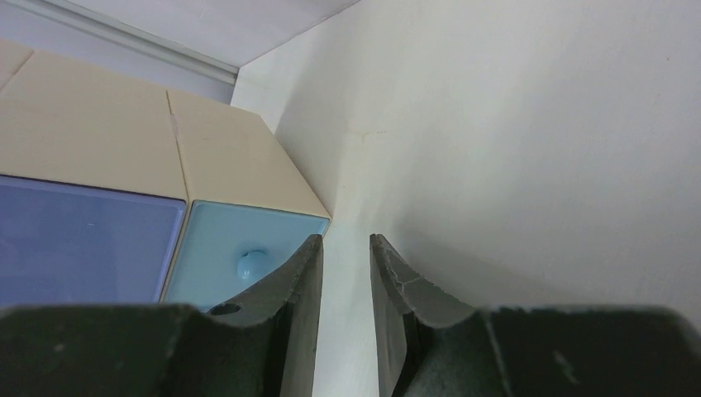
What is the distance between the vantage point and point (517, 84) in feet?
0.381

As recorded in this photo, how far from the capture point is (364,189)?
185mm

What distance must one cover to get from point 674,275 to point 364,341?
0.116 metres

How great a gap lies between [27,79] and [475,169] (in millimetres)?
219

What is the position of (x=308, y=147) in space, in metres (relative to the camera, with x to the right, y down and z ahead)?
(-0.029, -0.038, 0.261)

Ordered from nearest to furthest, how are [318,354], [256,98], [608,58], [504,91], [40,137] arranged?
[608,58], [504,91], [40,137], [318,354], [256,98]

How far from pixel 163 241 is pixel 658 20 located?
7.00 inches

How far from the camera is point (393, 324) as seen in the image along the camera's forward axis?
0.239 ft

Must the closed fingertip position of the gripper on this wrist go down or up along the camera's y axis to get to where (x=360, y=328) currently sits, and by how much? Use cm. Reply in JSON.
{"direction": "down", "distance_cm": 4.3}

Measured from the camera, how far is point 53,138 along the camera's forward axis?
0.145 meters

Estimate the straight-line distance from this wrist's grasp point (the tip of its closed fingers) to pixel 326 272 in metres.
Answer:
0.059

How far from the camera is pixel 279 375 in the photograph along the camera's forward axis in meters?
0.060

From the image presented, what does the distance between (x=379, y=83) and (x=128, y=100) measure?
151 millimetres

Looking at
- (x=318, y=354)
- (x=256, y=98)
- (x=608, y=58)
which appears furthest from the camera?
(x=256, y=98)

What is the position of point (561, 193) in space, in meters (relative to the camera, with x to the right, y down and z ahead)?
(0.058, -0.002, 0.096)

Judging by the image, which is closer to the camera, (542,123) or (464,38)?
(542,123)

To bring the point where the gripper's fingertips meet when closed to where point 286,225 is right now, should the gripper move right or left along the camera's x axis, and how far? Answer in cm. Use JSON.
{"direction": "left", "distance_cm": 3.1}

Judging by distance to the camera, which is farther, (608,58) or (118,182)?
(118,182)

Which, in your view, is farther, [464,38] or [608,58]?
[464,38]

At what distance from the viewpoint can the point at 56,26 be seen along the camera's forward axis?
1.682 ft

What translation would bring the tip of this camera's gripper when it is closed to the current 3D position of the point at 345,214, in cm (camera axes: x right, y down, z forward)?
(0.0, -0.9, 4.8)

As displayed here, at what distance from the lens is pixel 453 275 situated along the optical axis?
124mm

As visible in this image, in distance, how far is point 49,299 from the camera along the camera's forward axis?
0.141 metres

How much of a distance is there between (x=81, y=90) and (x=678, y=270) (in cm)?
25.9

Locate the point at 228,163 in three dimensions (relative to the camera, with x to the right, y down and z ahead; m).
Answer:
(-0.067, -0.020, 0.200)

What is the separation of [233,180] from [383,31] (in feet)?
0.387

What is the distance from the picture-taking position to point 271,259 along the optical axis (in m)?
0.193
